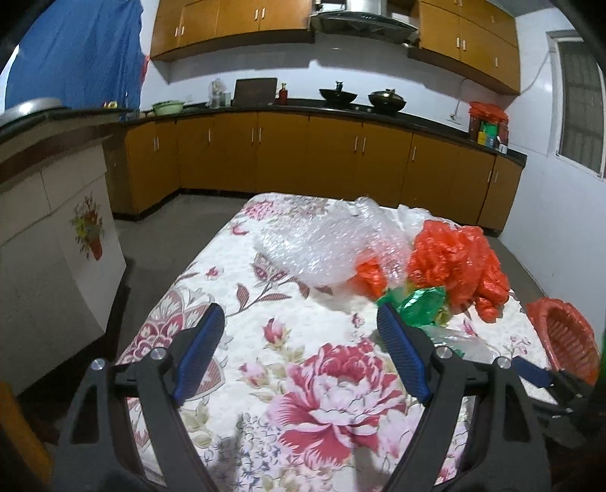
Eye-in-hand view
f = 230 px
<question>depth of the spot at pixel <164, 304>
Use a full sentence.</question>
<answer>The spot at pixel <164, 304> is at a depth of 9.6 inches.</answer>
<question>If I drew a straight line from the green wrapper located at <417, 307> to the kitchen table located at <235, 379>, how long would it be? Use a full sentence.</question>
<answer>The segment joining the green wrapper located at <417, 307> and the kitchen table located at <235, 379> has a length of 7.4 inches.</answer>
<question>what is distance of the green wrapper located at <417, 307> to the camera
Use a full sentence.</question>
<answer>The camera sees the green wrapper located at <417, 307> at a depth of 8.2 inches.</answer>
